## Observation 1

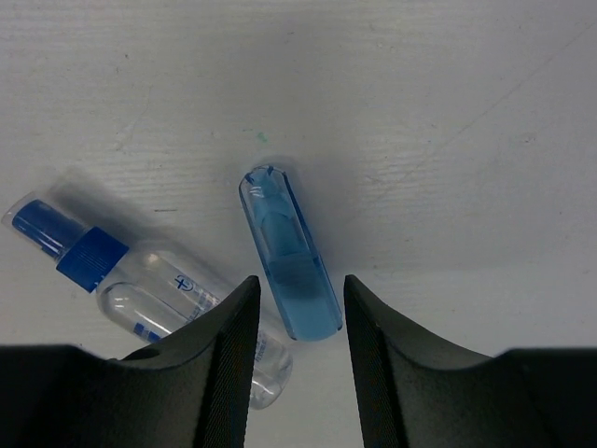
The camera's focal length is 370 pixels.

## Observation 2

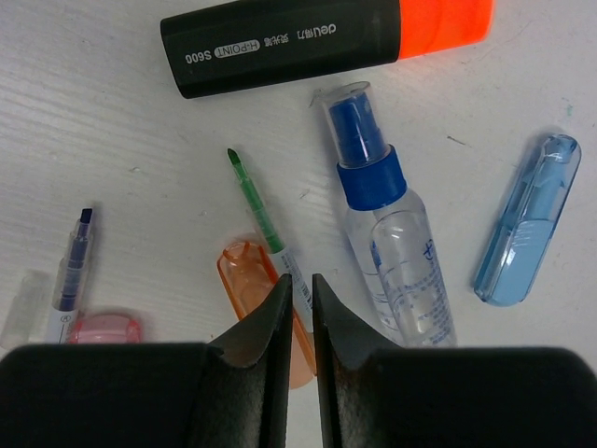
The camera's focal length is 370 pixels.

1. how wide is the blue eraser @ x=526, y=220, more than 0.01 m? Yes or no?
yes
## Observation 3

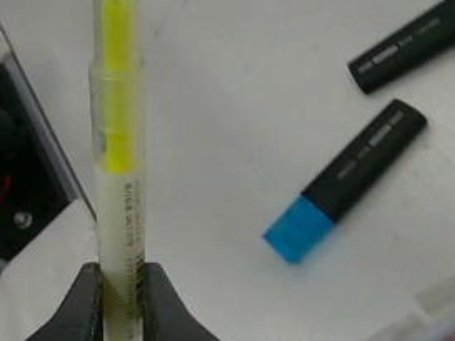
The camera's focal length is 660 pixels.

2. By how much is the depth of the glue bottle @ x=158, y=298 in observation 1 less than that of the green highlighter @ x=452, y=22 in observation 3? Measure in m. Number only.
0.196
